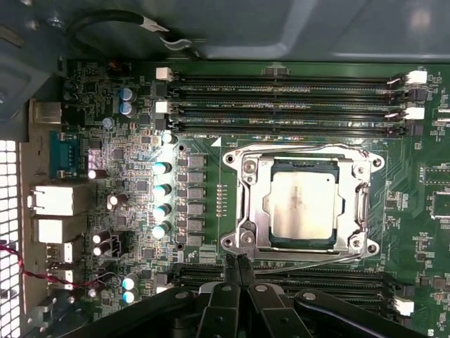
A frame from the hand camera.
Which horizontal direction does the motherboard at 211,148 take toward the cpu in this image, right or left?
Answer:
Right
Tell me whether the cpu needs to go down or up in the image to reach the motherboard at 211,148.
Answer:
Up
Can you confirm whether the cpu is narrower than 60 mm? (Y/N)
Answer:
Y
